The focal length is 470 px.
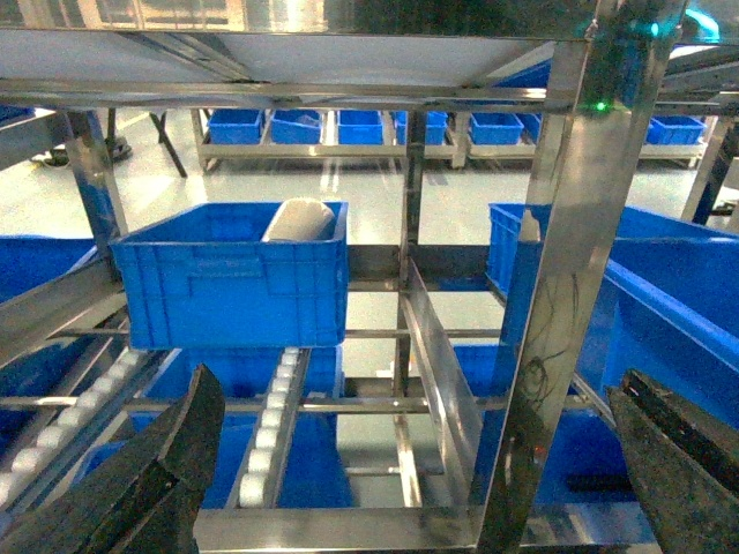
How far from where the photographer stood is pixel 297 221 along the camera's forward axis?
927 mm

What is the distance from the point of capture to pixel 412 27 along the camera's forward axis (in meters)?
0.195

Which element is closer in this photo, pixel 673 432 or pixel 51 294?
pixel 673 432

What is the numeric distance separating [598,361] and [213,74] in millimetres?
519

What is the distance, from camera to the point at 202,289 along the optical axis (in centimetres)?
64.8

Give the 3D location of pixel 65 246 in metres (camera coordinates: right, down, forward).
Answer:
(-0.774, -0.095, 1.125)

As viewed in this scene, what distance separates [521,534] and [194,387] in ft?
1.225

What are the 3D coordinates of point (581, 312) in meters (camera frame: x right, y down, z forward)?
(0.114, 0.015, 0.267)

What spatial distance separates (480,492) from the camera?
0.368 m

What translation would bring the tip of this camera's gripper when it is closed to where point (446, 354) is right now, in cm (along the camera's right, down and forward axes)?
(7.7, 7.1, 53.2)

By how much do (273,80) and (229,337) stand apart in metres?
0.387

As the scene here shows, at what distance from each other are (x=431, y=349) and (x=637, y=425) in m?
0.645

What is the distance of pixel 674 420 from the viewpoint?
0.082m

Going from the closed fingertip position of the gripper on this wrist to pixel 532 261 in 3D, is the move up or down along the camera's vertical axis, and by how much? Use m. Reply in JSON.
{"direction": "up", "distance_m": 0.036}

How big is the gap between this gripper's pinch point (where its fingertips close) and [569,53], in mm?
188

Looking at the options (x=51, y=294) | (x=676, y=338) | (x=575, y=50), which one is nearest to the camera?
(x=575, y=50)

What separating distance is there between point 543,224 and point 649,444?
17.1 cm

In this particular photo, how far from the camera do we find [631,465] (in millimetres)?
97

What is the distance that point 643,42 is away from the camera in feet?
0.653

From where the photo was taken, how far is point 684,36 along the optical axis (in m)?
0.203

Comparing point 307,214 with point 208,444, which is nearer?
point 208,444

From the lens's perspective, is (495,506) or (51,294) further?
(51,294)

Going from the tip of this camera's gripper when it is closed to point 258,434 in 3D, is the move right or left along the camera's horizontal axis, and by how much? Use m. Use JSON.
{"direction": "left", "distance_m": 0.146}

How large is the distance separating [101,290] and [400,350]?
27.65 inches

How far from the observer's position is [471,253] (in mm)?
1103

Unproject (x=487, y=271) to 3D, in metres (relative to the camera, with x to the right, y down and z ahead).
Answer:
(0.244, -0.032, 1.085)

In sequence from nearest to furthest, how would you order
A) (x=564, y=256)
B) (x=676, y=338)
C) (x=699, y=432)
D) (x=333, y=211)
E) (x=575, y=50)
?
1. (x=699, y=432)
2. (x=575, y=50)
3. (x=564, y=256)
4. (x=676, y=338)
5. (x=333, y=211)
